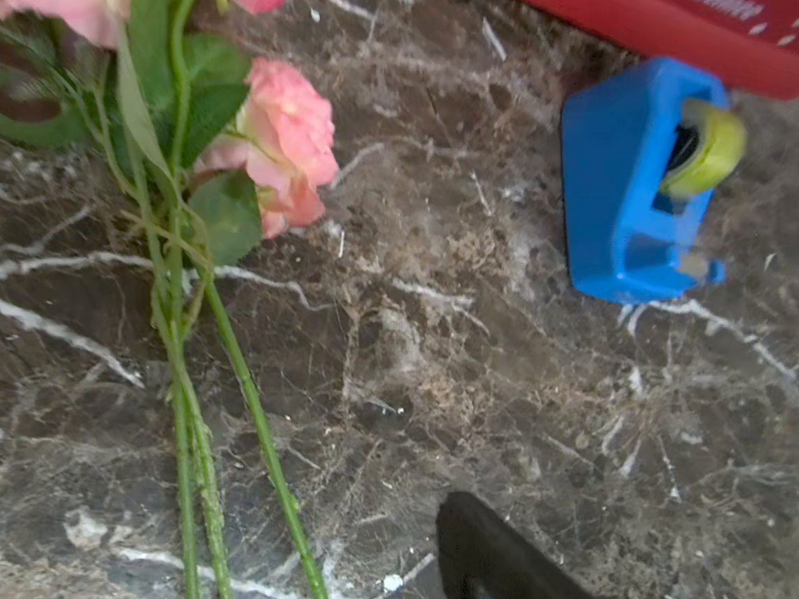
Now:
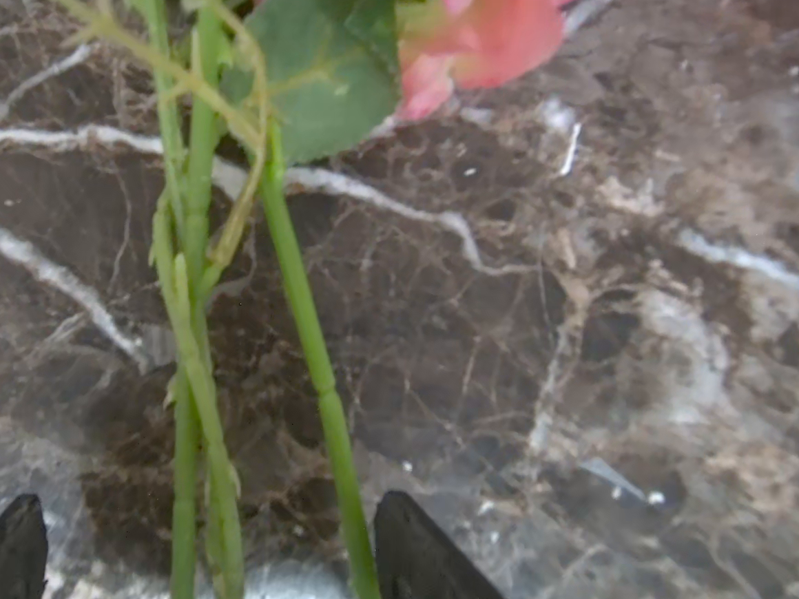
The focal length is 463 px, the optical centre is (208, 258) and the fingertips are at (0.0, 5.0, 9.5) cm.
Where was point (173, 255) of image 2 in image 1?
[167, 321]
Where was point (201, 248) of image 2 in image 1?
[180, 315]
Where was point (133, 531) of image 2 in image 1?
[147, 487]
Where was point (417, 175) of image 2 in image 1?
[273, 263]
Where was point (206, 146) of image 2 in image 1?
[172, 263]
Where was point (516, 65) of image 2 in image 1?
[310, 216]
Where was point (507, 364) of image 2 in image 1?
[327, 355]
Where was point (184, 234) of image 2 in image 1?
[171, 309]
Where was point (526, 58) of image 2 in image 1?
[313, 213]
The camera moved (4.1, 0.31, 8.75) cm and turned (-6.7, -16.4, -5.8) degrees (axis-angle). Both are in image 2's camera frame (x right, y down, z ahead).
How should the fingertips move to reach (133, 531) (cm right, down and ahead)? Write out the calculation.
In image 1: (147, 487)
Lens distortion: small
Without the rotation = (147, 487) rotated by (6.7, 16.4, 5.8) degrees = (261, 422)
Parallax in x = 261 − 133 = 128 px
Pixels from centre = 261 − 208 = 53 px
Depth = (focal length × move right − pixels from centre × move ahead) / parallax = (463 × 4.1 − 53 × 8.75) / 128 = (1898.3 − 463.75) / 128 = 1434.55 / 128 = 11.2 cm
Right of the camera ≈ -1.8 cm
Down from the camera ≈ 6.2 cm
Offset = (right, down, depth) − fingertips = (-1.8, 6.2, 11.2) − (0.0, 5.0, 9.5) = (-1.8, 1.2, 1.7) cm
Between the fingers? maybe
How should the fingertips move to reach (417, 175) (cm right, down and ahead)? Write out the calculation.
In image 1: (273, 263)
Lens distortion: small, but non-square pixels can throw off triangulation
Depth by eye ≈ 11.5 cm
Right of the camera ≈ 5.2 cm
Down from the camera ≈ -1.9 cm
Offset = (right, down, depth) − fingertips = (5.2, -1.9, 11.5) − (0.0, 5.0, 9.5) = (5.2, -6.9, 2.0) cm
Between the fingers? no
